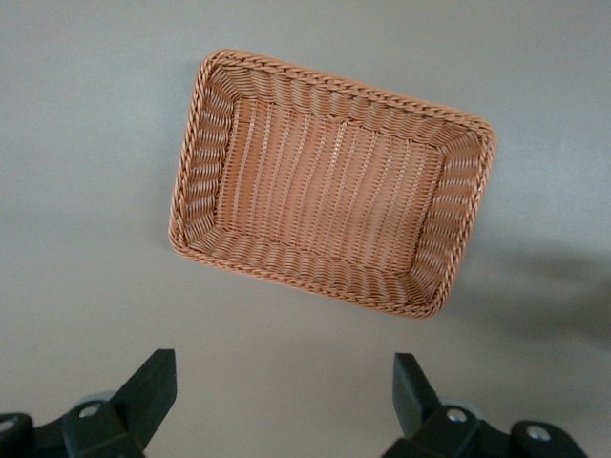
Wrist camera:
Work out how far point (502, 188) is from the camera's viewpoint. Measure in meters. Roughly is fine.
The camera is 0.48 m from point (502, 188).
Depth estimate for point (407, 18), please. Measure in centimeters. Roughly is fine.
It's about 45 cm away.
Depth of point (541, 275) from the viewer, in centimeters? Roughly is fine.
50 cm or so.
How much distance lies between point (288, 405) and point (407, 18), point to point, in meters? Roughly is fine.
About 0.55 m.
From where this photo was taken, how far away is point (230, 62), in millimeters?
Estimated at 404 mm.
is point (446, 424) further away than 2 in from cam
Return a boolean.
true
